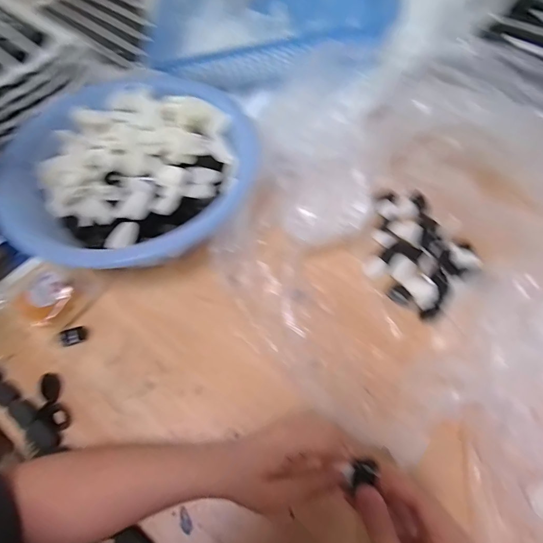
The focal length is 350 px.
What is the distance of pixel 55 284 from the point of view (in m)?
0.443

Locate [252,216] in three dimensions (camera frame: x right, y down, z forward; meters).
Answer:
(-0.026, -0.076, 0.468)

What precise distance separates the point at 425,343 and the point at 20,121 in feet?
2.361

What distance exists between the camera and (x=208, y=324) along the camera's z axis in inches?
17.77

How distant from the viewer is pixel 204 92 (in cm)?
56.5

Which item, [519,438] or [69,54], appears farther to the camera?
[69,54]

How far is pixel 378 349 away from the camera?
0.432m

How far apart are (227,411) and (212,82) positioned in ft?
1.673

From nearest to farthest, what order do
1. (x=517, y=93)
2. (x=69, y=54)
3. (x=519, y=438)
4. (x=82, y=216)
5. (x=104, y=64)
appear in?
(x=519, y=438), (x=517, y=93), (x=82, y=216), (x=69, y=54), (x=104, y=64)

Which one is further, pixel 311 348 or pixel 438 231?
pixel 438 231

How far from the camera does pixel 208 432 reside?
15.76 inches

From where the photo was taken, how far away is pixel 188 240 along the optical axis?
1.342 feet

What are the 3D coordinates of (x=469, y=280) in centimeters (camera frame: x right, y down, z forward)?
(25.2, 1.0, 45.2)

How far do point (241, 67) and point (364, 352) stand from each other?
19.00 inches

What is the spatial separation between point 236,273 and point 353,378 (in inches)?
7.57

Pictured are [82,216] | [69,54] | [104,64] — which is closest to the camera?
[82,216]

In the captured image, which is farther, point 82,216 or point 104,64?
point 104,64

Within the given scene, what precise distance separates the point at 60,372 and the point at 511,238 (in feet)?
1.917

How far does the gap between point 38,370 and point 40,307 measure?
0.252ft

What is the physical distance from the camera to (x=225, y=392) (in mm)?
418

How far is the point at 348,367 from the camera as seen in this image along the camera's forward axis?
424mm

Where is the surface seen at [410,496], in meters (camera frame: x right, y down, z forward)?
(0.100, 0.161, 0.265)

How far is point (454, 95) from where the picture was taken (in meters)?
0.454
